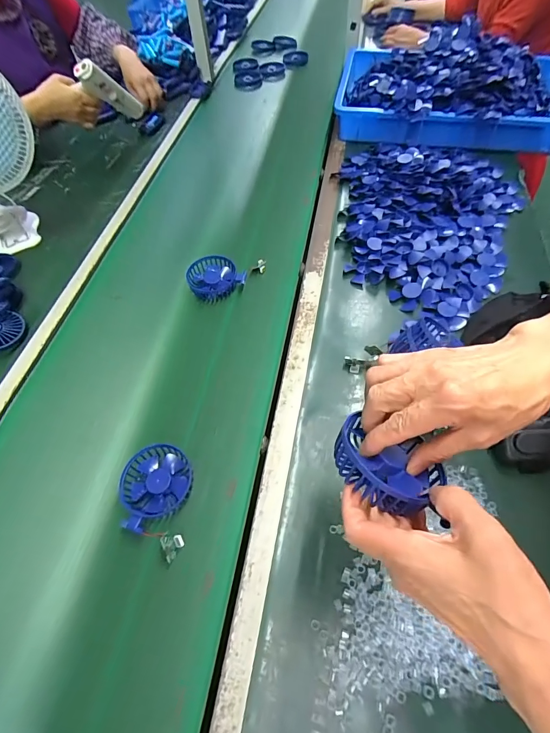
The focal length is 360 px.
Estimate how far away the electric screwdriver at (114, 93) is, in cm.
86.1
